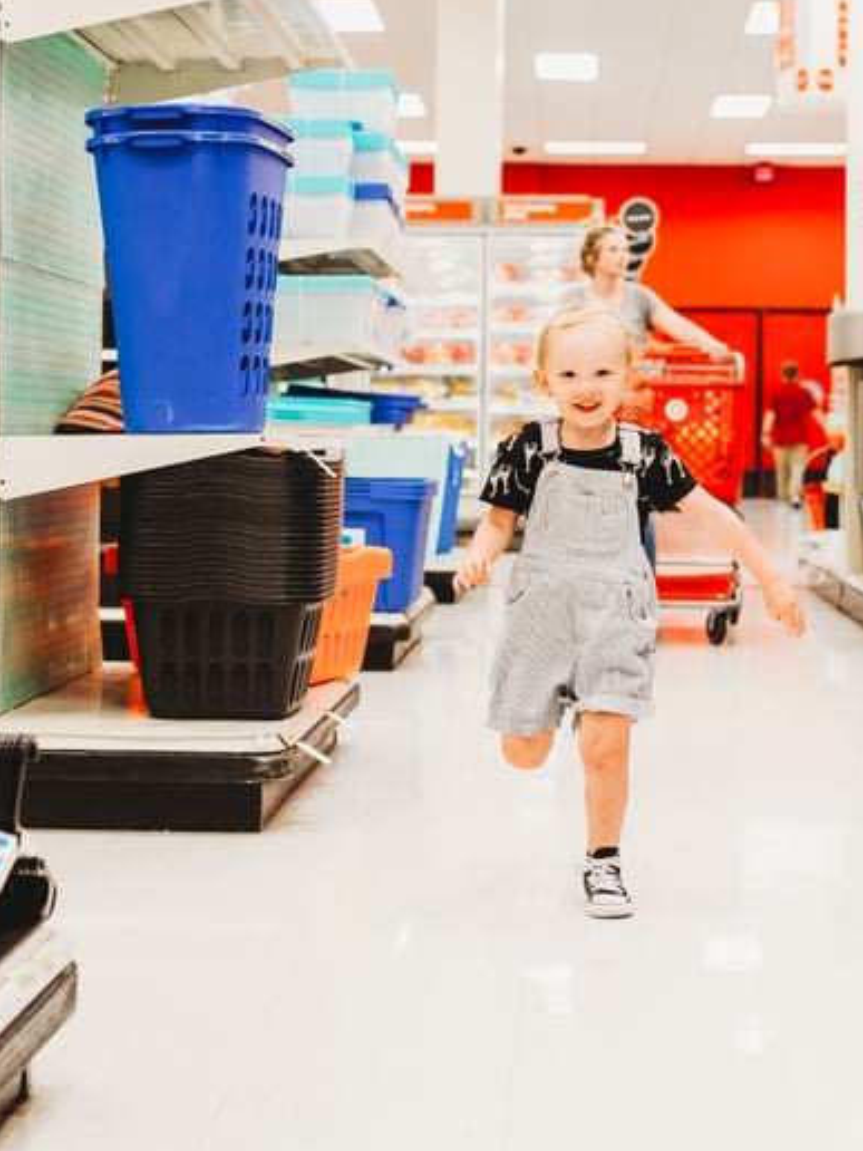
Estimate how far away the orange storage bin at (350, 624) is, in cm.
372.9
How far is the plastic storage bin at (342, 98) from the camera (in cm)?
468.8
